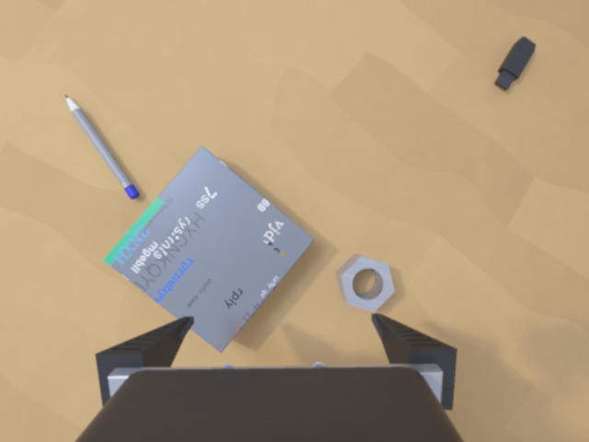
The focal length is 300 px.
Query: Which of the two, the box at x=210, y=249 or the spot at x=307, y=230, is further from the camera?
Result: The spot at x=307, y=230
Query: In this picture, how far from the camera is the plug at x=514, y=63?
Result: 0.253 m
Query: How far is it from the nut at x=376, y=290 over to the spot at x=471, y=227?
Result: 0.102 m
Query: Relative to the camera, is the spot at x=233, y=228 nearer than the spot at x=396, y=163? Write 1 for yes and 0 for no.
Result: 1
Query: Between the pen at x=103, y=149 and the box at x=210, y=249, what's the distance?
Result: 0.115 m
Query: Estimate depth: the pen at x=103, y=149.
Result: 0.229 m
